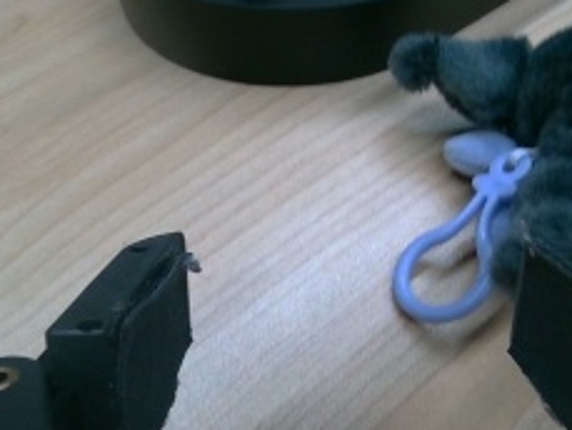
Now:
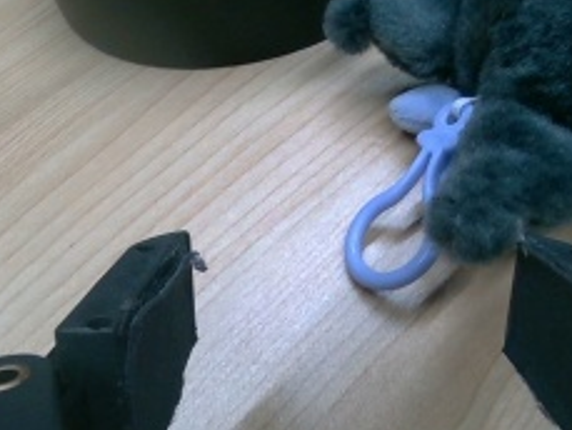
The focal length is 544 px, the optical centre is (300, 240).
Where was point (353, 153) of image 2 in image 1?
[404, 186]
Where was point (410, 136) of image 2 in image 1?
[462, 177]
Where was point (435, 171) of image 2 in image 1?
[489, 215]
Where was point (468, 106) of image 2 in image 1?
[526, 157]
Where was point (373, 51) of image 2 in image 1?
[432, 91]
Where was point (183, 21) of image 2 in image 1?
[252, 39]
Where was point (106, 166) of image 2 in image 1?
[162, 169]
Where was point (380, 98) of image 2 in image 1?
[433, 136]
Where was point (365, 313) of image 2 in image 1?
[409, 342]
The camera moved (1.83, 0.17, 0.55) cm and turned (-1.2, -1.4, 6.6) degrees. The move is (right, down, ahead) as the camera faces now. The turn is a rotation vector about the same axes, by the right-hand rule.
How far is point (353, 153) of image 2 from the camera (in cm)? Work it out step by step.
Same point in image 1: (404, 186)
Lens distortion: small
Corrected for the turn = (404, 186) rotated by (1.2, 1.4, -6.6) degrees = (410, 162)
Shift in x = 410 - 353 = 57 px
Pixels from centre = 410 - 300 = 110 px
Depth = (focal length · move right - pixels from centre · move ahead) / shift = (544 · 1.83 - 110 · 0.55) / 57 = (995.52 - 60.5) / 57 = 935.02 / 57 = 16.4 cm
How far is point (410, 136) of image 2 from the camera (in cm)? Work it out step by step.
Same point in image 1: (462, 177)
Lens distortion: small
Corrected for the turn = (462, 177) rotated by (1.2, 1.4, -6.6) degrees = (468, 146)
Shift in x = 468 - 410 = 58 px
Pixels from centre = 468 - 300 = 168 px
Depth = (focal length · move right - pixels from centre · move ahead) / shift = (544 · 1.83 - 168 · 0.55) / 58 = (995.52 - 92.4) / 58 = 903.12 / 58 = 15.6 cm
